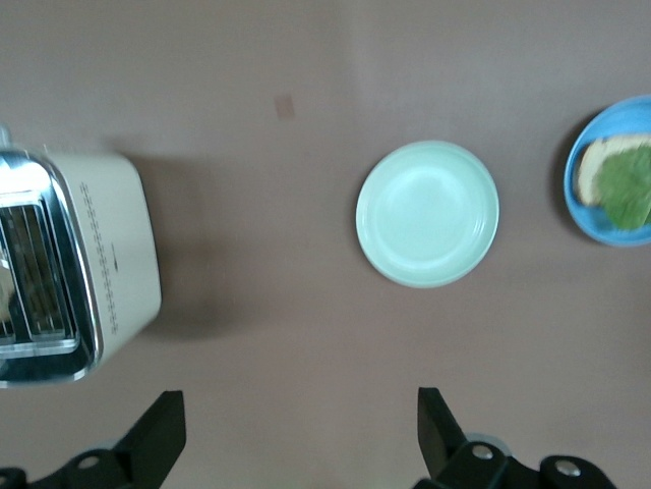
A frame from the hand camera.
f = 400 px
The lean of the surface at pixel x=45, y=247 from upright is 75 degrees.
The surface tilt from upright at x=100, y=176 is 1 degree.
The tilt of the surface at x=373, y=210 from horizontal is 14 degrees.
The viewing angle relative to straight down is 11 degrees.
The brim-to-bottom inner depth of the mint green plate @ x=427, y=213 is 1.2 centimetres.
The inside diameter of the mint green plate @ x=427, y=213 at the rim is 18.5 centimetres.
